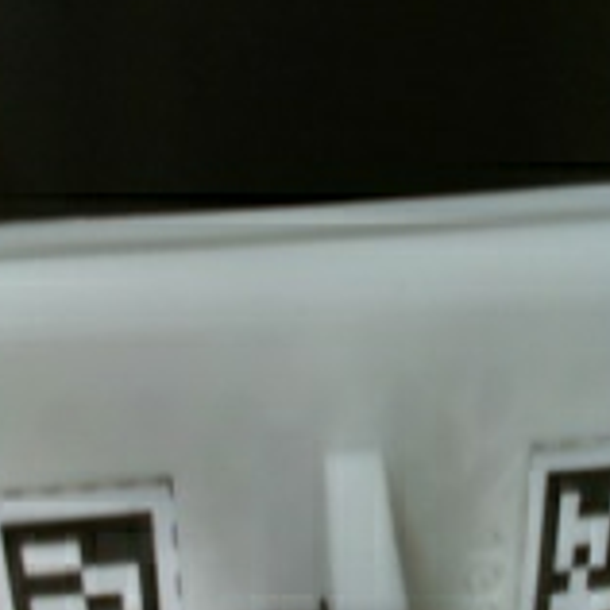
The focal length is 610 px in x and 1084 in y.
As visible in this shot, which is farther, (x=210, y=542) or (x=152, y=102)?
(x=152, y=102)

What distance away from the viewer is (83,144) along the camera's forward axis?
13.4cm

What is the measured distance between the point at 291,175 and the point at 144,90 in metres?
0.033

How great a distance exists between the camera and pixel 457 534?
0.367 ft

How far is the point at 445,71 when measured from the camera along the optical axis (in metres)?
0.139

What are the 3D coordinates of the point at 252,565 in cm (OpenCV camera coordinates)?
(-1.0, 2.7, 11.2)

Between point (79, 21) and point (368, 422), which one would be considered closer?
point (368, 422)

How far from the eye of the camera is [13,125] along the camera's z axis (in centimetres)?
13.2

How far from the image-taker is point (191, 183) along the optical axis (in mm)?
137

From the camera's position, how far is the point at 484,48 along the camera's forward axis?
0.455ft

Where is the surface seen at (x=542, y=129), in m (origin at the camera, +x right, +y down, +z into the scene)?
(0.056, -0.023, 0.143)

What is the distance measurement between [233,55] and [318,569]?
0.212 ft

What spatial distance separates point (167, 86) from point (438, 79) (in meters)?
0.060

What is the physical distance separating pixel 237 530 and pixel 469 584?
0.044 meters

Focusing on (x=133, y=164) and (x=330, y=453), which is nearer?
(x=330, y=453)

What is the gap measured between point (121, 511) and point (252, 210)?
0.050m

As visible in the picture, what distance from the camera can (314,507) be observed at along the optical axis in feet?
0.358

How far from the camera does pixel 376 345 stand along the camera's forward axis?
0.102m

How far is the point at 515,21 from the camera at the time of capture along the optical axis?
5.46 inches

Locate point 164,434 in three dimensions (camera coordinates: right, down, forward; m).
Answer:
(-0.024, 0.013, 0.105)

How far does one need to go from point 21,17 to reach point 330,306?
76 millimetres
